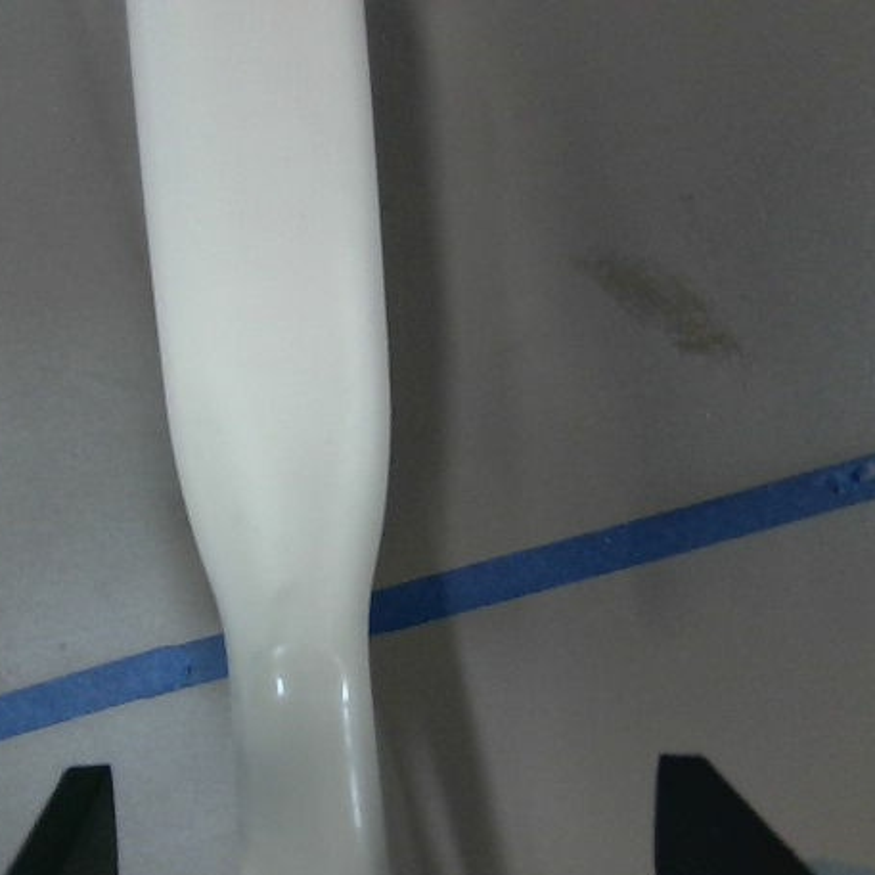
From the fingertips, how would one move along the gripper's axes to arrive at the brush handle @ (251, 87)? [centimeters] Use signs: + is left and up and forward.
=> [+2.1, +11.9, -0.4]
